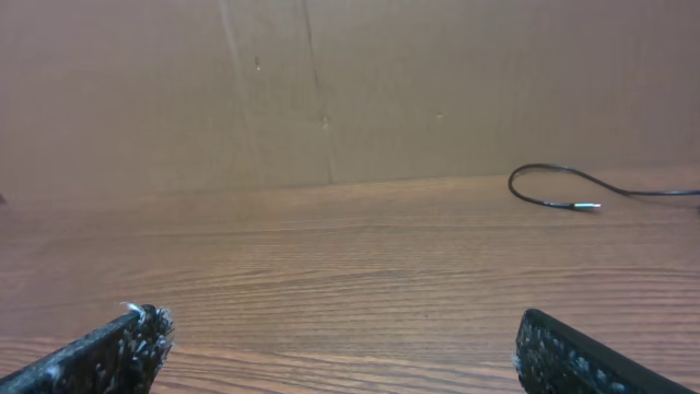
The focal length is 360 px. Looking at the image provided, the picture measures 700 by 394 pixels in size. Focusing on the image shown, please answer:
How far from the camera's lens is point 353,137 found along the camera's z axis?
61.5 cm

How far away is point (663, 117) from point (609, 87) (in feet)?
0.304

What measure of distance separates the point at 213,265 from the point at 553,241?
42.4 cm

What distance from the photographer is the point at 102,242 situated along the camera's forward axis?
1.903 feet

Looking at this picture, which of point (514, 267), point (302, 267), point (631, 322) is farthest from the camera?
point (302, 267)

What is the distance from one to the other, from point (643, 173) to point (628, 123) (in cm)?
7.9

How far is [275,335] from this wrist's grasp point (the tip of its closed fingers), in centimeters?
27.5

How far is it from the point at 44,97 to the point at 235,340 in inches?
27.40

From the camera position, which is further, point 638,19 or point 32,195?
point 32,195

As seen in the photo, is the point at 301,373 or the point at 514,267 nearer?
the point at 301,373

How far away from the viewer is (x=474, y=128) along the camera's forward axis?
0.570 metres

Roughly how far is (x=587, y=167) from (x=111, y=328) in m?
0.658

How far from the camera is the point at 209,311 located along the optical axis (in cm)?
38.7

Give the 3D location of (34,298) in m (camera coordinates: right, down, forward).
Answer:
(-0.408, 0.135, 0.458)

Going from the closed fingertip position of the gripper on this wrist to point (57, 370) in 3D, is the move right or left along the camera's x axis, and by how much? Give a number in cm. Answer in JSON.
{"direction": "left", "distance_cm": 5.0}

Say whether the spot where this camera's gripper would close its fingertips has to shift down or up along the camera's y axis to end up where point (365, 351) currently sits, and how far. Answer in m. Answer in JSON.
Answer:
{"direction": "down", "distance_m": 0.103}

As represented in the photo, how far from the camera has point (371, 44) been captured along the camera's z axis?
1.793 feet

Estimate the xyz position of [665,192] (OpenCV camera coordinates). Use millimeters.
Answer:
(426, -4, 469)

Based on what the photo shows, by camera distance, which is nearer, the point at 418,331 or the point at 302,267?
the point at 418,331

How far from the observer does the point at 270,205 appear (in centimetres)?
61.2

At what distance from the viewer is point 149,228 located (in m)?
0.601

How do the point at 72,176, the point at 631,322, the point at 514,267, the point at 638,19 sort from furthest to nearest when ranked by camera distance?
the point at 72,176
the point at 638,19
the point at 514,267
the point at 631,322

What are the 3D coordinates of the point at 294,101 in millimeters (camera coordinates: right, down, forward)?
(-89, -161, 608)

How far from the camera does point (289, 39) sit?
56.6 centimetres

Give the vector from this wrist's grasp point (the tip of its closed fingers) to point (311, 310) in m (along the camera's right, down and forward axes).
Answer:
(-0.037, 0.085, 0.273)

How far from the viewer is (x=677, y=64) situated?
48.5cm

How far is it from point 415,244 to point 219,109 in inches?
16.92
